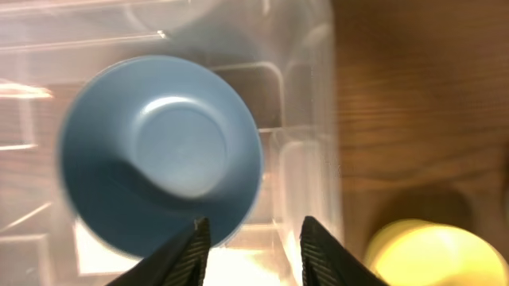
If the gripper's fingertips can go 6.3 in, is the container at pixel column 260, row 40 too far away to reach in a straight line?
yep
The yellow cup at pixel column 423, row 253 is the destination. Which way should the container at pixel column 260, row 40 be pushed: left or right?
right
